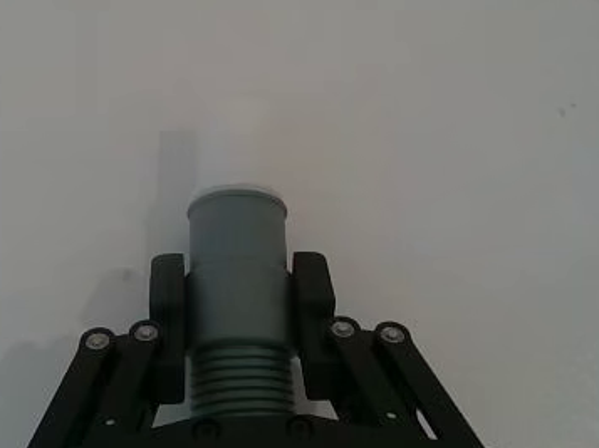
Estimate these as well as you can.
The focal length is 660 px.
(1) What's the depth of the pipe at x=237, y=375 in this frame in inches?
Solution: Approximately 5.7in.
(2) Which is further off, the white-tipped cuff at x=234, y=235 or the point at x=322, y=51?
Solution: The point at x=322, y=51.
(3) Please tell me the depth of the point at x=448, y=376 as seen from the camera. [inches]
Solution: Approximately 6.8in.
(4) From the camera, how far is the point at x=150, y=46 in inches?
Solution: Approximately 8.0in.
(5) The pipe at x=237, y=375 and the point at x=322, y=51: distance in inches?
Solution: Approximately 4.3in.
